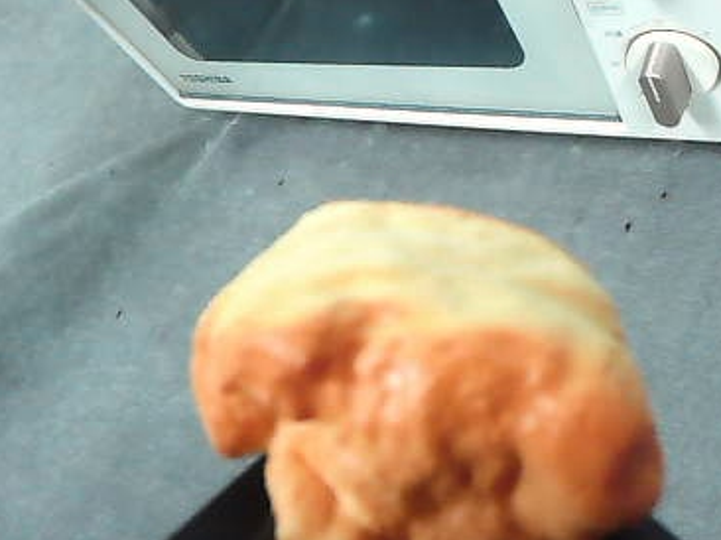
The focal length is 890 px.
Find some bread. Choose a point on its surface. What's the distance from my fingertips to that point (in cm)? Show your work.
Where the fingertips would meet: pixel (422, 443), depth ≈ 12.3 cm
Bread: pixel (428, 422), depth ≈ 7.7 cm
Forward = object depth - fingertip depth = 7.7 - 12.3 = -4.6 cm
Right of the fingertips ≈ 0.0 cm
Down from the fingertips ≈ -1.3 cm
Distance = sqrt(forward^2 + right^2 + down^2) = sqrt((-4.6)^2 + 0.0^2 + (-1.3)^2) = 4.8 cm
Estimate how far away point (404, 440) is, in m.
0.077
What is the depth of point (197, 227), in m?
0.534
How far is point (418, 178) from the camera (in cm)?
47.8
